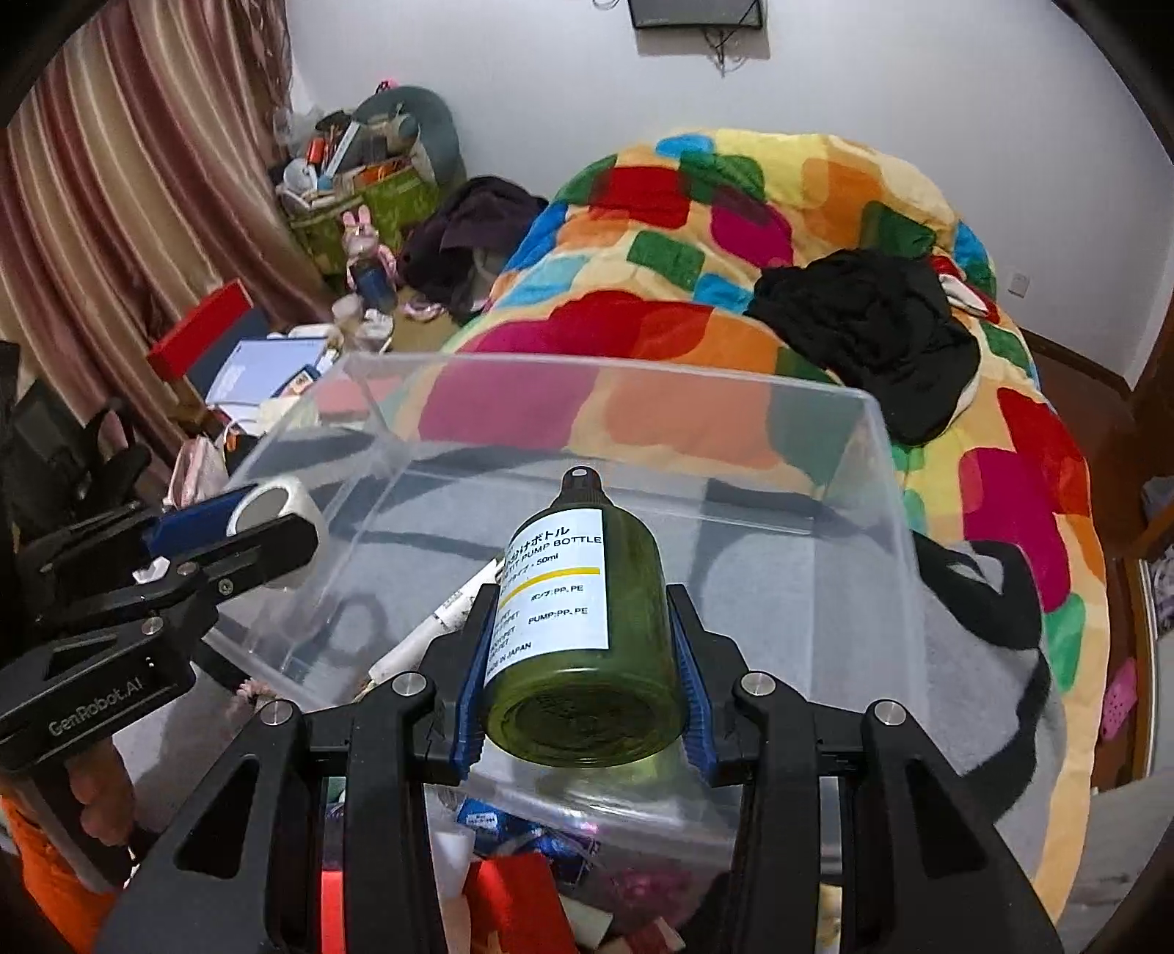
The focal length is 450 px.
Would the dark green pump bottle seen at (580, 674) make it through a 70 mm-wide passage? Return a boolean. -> true
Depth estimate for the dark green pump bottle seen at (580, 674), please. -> 72 mm
